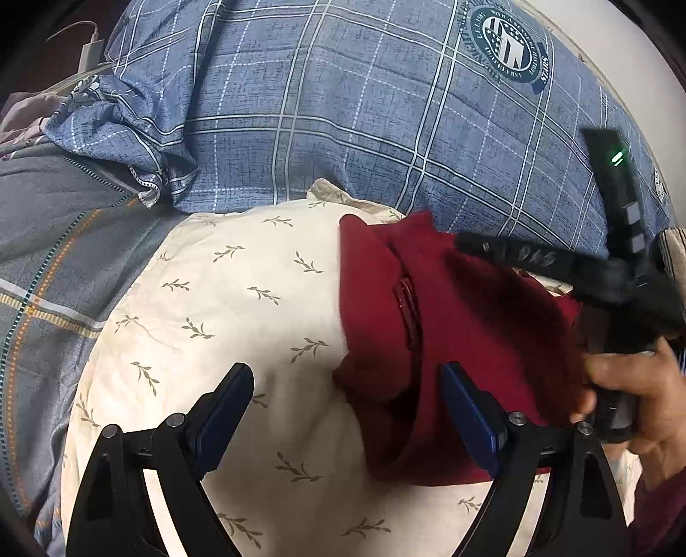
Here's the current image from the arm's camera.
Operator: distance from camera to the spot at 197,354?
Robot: Measured from the camera, the spot at 197,354 is 14.2 centimeters away.
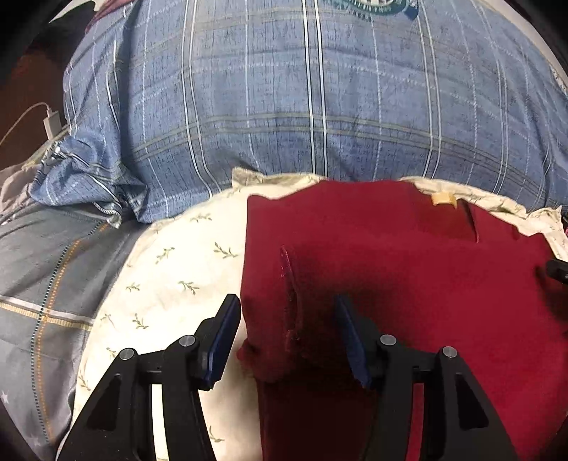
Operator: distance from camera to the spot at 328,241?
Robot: Measured from the camera, the spot at 328,241 is 15.6 centimeters away.
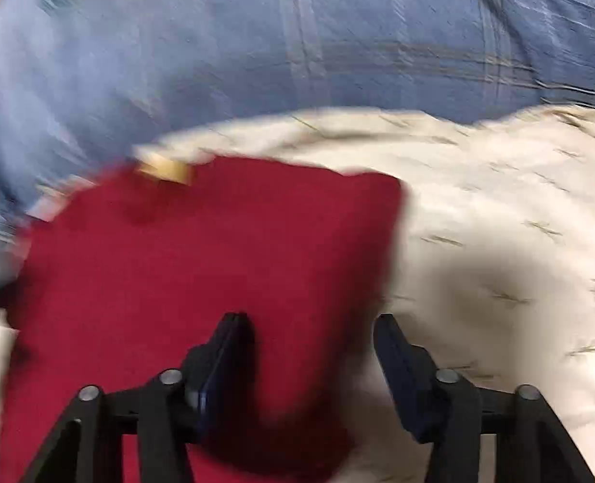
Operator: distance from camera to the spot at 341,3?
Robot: Measured from the camera, the spot at 341,3 is 16.8 centimeters away.
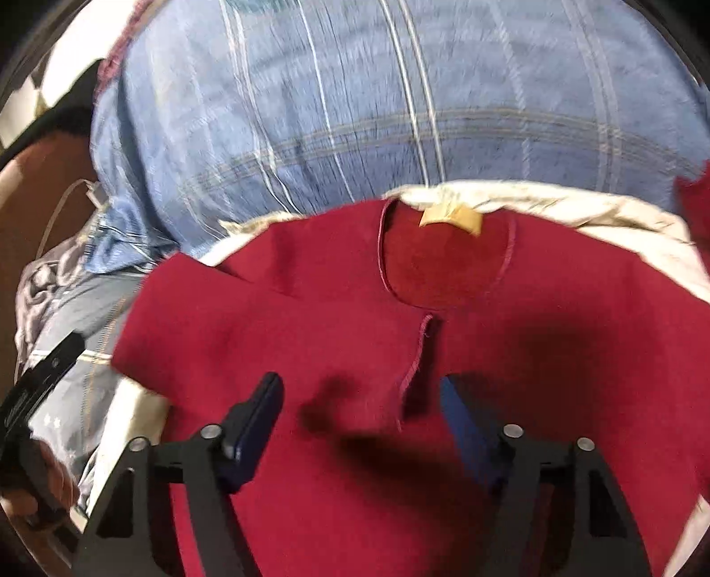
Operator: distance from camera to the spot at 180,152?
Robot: Measured from the camera, the spot at 180,152 is 29.0 centimeters away.
